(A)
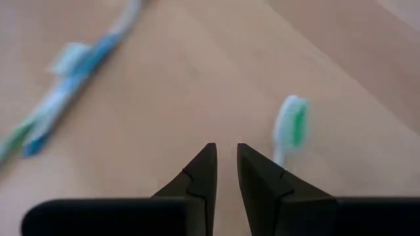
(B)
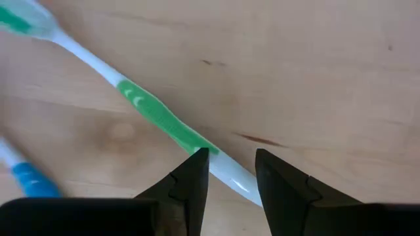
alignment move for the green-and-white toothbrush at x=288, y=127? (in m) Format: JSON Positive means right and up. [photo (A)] {"right_m": 0.040, "up_m": 0.001}
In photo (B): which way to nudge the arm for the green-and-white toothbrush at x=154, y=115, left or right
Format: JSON {"result": "left"}
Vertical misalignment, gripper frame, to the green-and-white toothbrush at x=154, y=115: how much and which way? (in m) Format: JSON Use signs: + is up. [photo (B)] {"up_m": 0.020}
